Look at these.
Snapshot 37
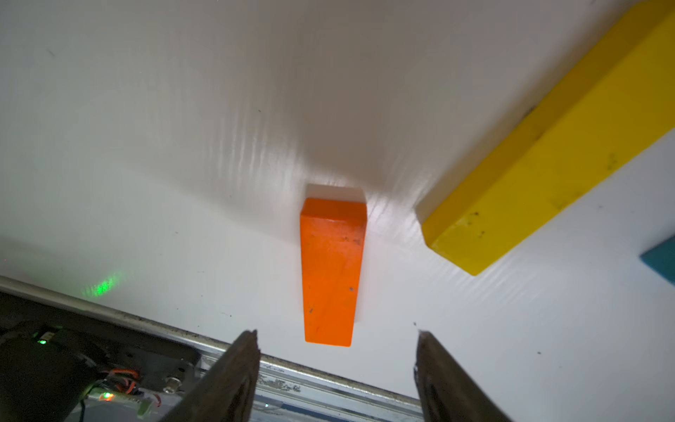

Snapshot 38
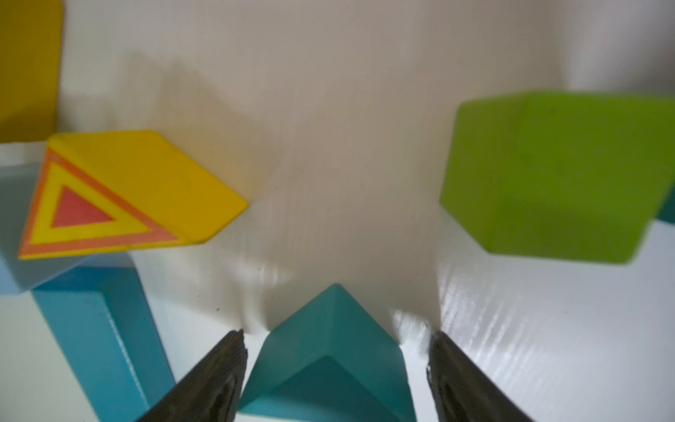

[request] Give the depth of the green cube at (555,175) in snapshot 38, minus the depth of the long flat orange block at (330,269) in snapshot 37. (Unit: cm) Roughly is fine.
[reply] -7 cm
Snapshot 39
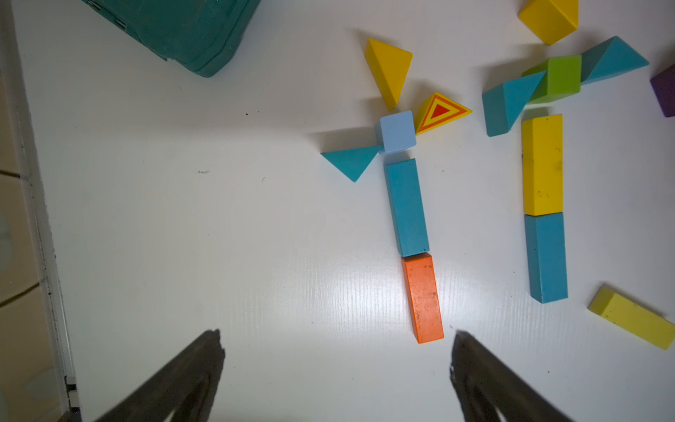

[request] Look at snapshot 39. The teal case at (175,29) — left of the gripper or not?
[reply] yes
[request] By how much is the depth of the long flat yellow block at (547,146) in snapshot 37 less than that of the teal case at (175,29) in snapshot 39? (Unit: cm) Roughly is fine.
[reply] 10 cm
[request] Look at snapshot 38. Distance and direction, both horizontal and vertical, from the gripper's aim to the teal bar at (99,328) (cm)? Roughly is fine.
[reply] 9 cm to the left, then 1 cm up
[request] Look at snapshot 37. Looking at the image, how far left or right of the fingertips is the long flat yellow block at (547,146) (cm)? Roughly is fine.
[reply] 7 cm to the right
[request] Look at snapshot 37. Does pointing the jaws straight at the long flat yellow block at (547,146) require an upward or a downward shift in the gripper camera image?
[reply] up
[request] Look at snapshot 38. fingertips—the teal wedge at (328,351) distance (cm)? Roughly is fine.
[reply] 3 cm
